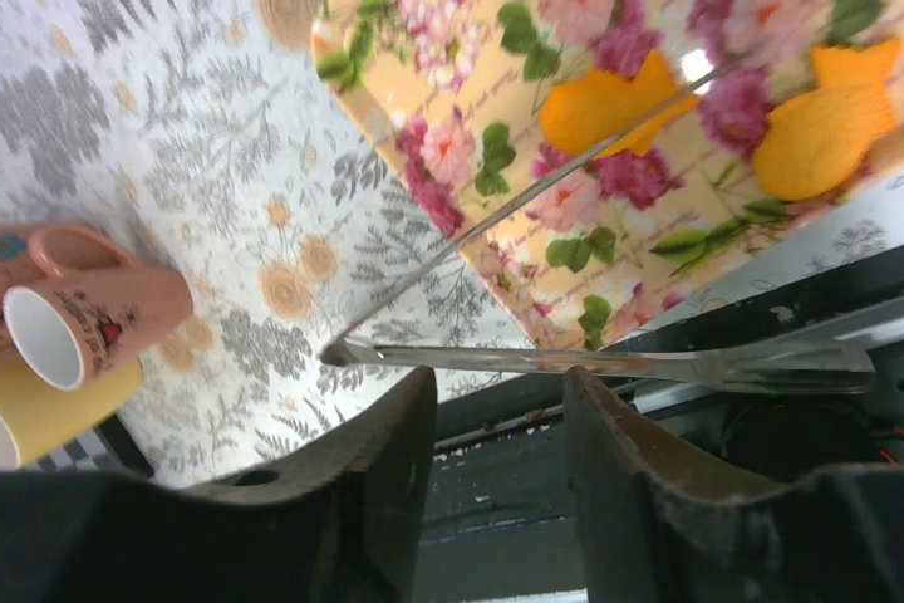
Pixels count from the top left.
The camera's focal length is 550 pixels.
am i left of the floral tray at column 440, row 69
No
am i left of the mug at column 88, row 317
No
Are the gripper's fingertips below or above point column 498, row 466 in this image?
Above
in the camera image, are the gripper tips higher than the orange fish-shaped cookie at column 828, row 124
No
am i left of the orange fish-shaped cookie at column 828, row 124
Yes
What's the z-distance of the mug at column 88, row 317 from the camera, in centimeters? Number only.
32.6
